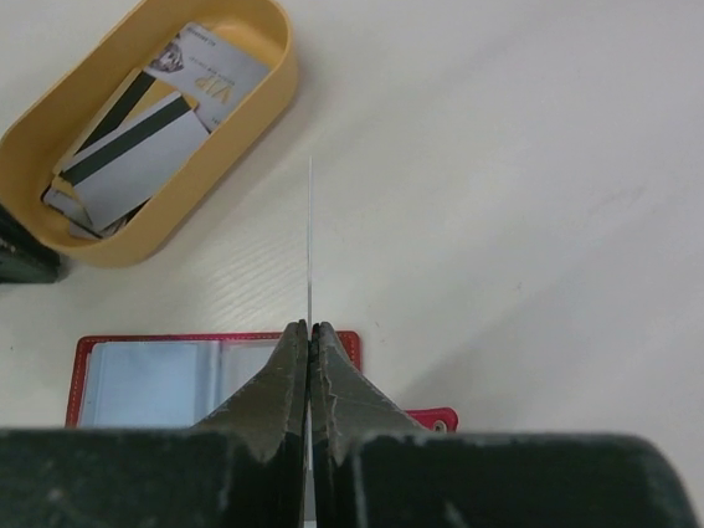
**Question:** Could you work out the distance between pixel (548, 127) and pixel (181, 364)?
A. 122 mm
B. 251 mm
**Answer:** B. 251 mm

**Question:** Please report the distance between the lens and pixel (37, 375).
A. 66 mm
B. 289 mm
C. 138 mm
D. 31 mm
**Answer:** B. 289 mm

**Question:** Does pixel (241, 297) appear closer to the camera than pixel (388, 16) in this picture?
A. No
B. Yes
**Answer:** B. Yes

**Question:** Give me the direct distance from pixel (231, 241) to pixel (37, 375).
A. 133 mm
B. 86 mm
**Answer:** A. 133 mm

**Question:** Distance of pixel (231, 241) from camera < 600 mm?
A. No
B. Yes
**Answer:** B. Yes

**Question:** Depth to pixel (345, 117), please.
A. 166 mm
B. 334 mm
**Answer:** B. 334 mm

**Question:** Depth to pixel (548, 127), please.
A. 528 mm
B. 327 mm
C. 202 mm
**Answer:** B. 327 mm

